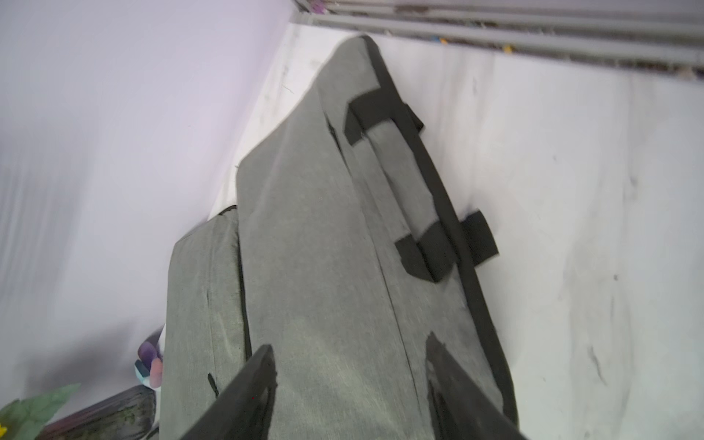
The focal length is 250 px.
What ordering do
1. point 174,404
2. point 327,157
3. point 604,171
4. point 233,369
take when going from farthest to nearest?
point 174,404, point 233,369, point 327,157, point 604,171

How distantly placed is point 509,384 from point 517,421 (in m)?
0.03

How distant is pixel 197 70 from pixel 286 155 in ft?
0.94

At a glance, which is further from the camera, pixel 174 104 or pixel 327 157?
pixel 174 104

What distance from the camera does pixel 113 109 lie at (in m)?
0.41

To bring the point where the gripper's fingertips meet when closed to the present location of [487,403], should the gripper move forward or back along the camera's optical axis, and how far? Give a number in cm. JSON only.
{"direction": "back", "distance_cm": 3.1}

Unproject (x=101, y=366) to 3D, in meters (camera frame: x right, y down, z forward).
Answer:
(-0.592, 0.334, 0.589)

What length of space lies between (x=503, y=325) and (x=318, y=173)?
0.22 meters

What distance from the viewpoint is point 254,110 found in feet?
1.66

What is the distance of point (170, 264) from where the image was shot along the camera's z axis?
53.3 cm

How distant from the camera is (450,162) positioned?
0.798 ft

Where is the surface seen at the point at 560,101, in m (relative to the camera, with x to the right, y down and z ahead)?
(0.174, -0.088, 0.200)

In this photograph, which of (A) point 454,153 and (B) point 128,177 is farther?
(B) point 128,177

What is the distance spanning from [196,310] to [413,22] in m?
0.51

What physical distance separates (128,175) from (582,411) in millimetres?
666

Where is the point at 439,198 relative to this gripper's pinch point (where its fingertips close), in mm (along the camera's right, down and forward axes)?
(76, -65, 109)

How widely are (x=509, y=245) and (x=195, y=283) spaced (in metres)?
0.47

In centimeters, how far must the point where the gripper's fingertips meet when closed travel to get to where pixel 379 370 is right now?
13.9

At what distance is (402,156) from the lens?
0.23 meters

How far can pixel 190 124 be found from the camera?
0.48 meters

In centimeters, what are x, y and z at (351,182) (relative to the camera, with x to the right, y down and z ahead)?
(0.4, -3.4, 25.6)

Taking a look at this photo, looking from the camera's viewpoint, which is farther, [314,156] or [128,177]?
[128,177]

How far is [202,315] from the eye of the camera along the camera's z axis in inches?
15.71

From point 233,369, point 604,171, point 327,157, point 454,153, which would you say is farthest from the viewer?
point 233,369

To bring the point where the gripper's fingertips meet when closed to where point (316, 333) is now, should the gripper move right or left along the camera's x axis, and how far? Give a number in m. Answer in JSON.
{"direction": "left", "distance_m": 0.034}

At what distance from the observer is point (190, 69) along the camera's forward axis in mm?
447

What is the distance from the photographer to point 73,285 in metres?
0.48
